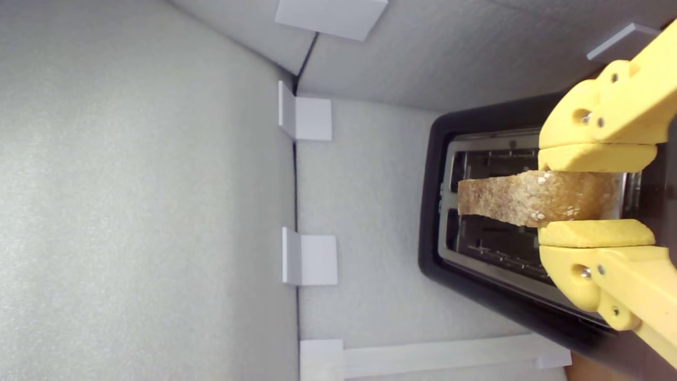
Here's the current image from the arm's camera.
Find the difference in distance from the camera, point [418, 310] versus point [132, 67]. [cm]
roughly 20.4 cm
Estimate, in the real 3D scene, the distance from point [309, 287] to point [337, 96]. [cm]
roughly 30.0 cm
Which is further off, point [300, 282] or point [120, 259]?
point [300, 282]
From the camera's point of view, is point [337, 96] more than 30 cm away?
yes
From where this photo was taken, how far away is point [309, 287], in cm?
roughly 54.3 cm
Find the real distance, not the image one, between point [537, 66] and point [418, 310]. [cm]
roughly 39.2 cm
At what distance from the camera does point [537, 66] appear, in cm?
roughly 58.2 cm
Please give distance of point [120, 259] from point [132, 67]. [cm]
roughly 18.2 cm
